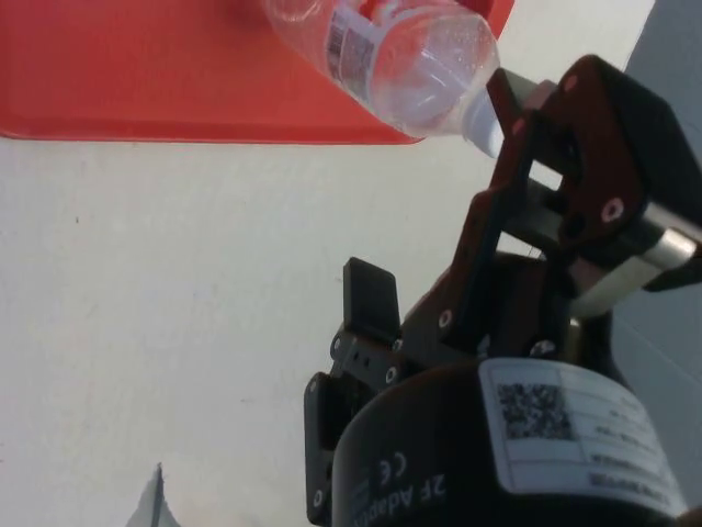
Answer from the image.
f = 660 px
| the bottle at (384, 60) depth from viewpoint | 12.9 inches |
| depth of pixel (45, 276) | 19.1 inches |
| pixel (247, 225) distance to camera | 21.7 inches |
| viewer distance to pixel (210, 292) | 22.6 inches |
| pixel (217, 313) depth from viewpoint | 23.3 inches |
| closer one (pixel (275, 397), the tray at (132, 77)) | The tray at (132, 77) |
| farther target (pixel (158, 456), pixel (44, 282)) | Pixel (158, 456) |
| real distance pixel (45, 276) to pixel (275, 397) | 11.6 inches |
